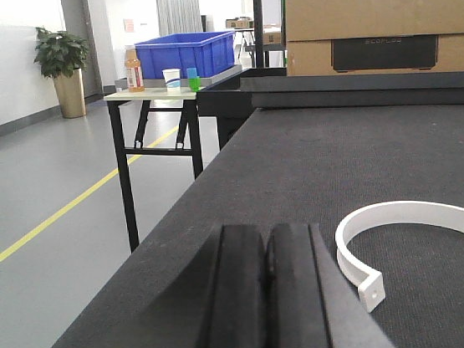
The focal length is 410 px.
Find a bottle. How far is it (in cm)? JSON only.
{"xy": [135, 77], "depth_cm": 182.3}
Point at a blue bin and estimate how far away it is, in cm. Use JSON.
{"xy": [205, 51], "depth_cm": 196.4}
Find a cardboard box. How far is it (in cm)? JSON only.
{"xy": [398, 26], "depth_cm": 104.0}
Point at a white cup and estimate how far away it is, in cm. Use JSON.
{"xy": [171, 74], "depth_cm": 185.7}
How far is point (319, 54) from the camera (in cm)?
109.4
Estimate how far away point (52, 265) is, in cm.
203.0
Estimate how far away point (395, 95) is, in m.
1.06
